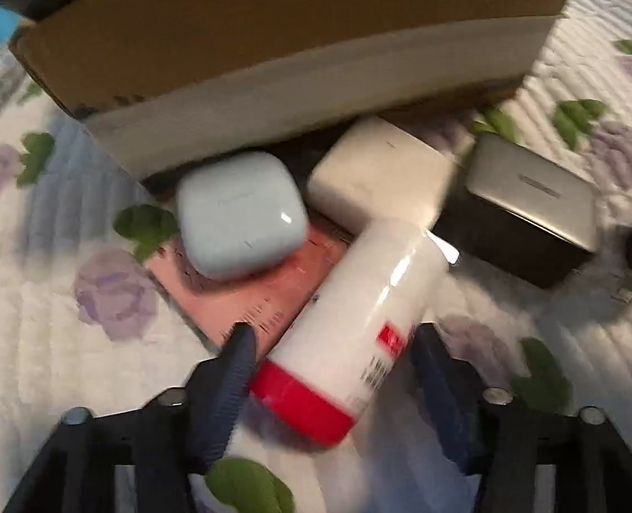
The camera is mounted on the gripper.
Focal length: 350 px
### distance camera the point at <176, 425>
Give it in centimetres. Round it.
7

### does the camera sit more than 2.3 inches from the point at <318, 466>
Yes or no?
yes

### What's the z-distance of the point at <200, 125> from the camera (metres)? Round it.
0.11

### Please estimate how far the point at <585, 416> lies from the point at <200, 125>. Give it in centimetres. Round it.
14

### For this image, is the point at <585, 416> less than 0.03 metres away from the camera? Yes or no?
no

